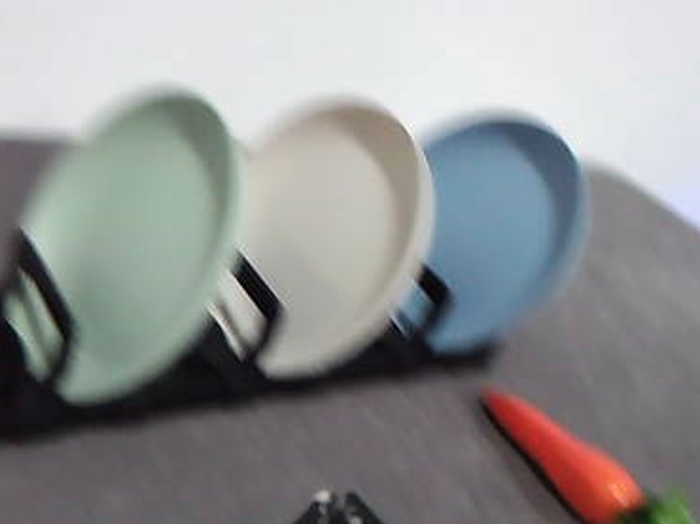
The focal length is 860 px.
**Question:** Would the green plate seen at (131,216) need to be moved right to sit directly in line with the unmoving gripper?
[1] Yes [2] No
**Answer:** 1

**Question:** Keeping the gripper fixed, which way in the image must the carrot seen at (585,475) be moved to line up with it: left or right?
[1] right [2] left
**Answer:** 2

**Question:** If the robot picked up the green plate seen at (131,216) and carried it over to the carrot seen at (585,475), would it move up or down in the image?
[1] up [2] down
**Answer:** 2

